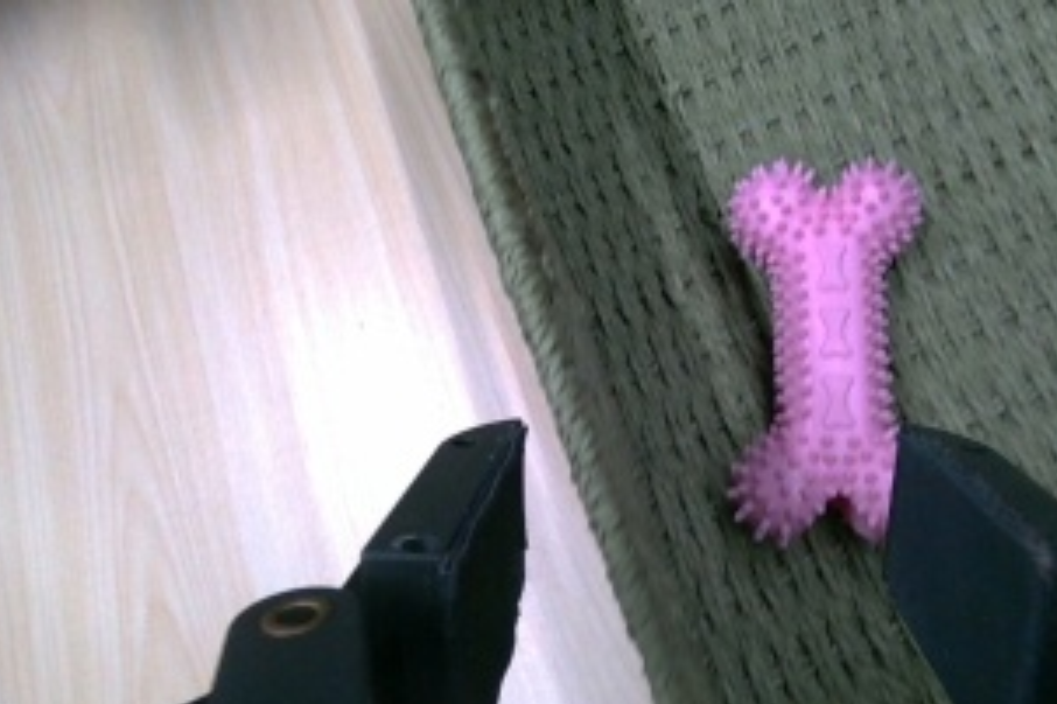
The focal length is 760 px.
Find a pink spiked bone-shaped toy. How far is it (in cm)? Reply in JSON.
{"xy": [820, 236], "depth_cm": 22.5}
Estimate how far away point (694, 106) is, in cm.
27.5
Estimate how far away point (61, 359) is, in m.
0.301
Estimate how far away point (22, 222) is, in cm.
32.2
